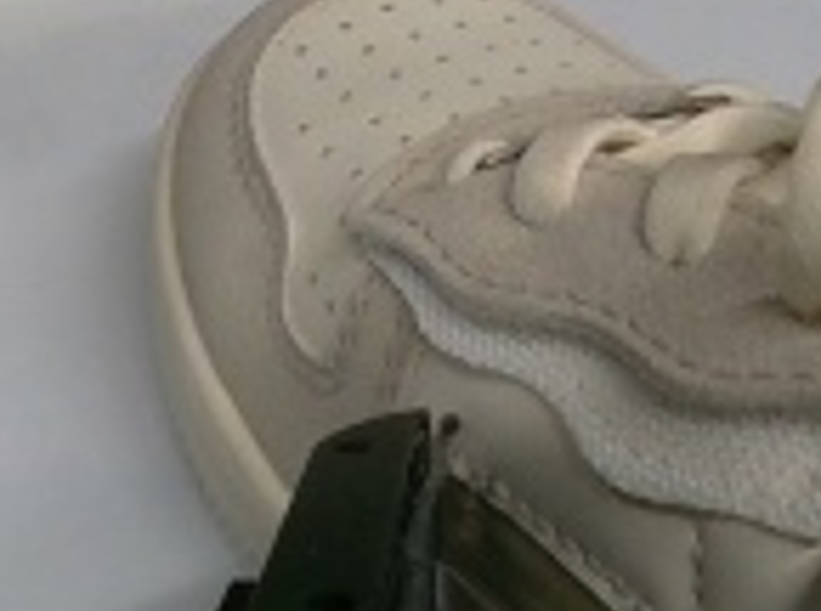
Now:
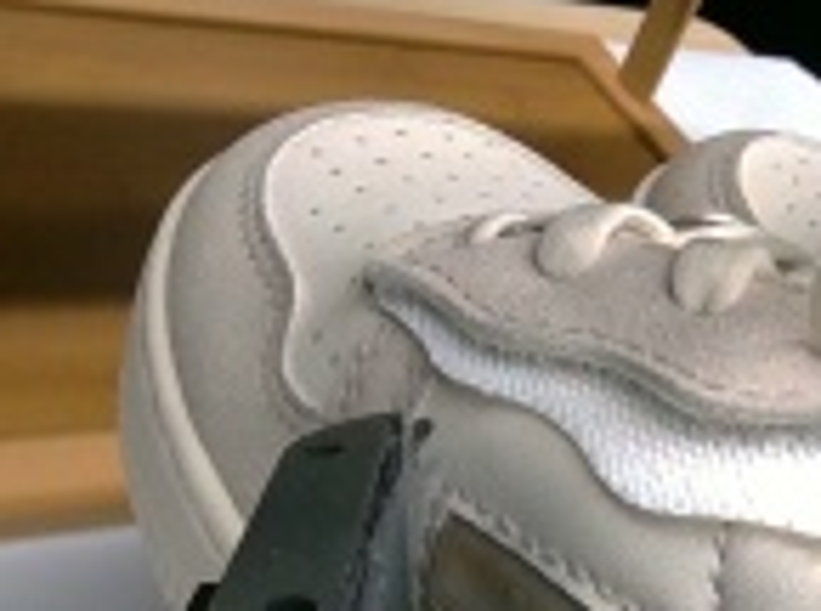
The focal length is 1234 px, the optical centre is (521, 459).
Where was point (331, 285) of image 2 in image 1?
moved
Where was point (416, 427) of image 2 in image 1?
moved
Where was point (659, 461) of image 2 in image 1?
moved
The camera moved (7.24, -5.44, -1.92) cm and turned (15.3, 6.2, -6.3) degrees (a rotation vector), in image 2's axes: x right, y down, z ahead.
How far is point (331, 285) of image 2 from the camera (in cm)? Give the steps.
Same point in image 1: it moved, so can't triangulate
Depth by eye ≈ 12.6 cm
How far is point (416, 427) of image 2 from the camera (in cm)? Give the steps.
Same point in image 1: it moved, so can't triangulate
Depth by eye ≈ 10.3 cm
